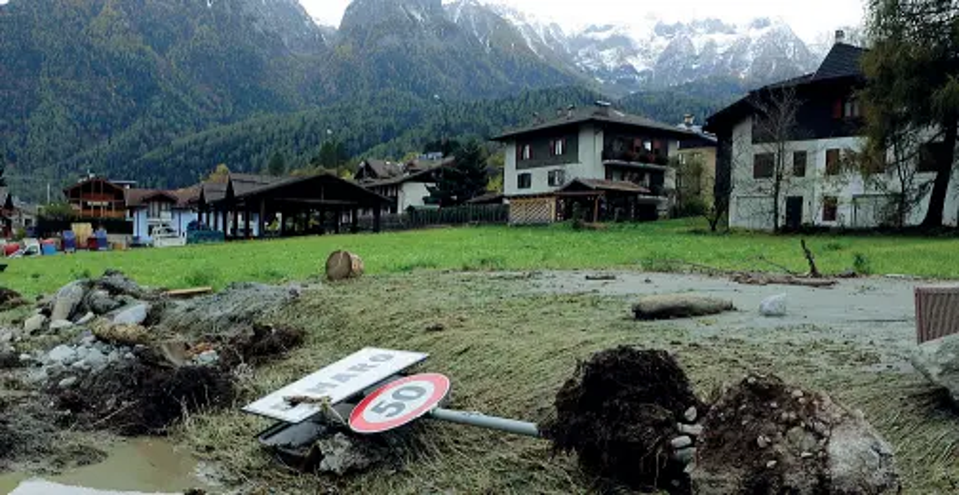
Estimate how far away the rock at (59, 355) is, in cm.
856.2
